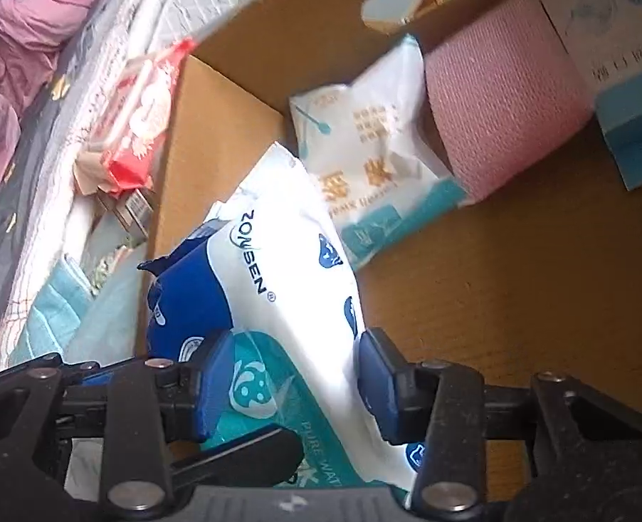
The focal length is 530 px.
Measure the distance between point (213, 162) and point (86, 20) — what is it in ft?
2.942

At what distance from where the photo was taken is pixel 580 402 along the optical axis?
8.0 centimetres

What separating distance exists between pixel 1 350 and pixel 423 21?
21.61 inches

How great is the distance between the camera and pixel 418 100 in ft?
1.001

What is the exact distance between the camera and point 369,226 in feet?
0.975

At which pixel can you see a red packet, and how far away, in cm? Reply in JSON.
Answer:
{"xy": [141, 115], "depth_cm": 54.3}

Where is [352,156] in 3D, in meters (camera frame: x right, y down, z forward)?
(0.019, -0.062, 0.311)

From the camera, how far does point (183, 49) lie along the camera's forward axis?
0.587 meters

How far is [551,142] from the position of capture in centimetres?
23.8

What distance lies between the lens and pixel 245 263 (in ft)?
0.468

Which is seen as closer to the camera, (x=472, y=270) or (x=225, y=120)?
(x=472, y=270)

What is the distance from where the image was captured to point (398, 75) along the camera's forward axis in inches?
11.95

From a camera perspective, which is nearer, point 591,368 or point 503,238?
point 591,368

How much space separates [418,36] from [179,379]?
281 mm

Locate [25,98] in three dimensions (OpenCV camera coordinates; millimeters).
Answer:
(-727, -390, 1124)

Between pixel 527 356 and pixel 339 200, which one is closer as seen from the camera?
pixel 527 356

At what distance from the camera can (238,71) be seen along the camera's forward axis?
339 mm

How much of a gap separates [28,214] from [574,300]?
756 mm
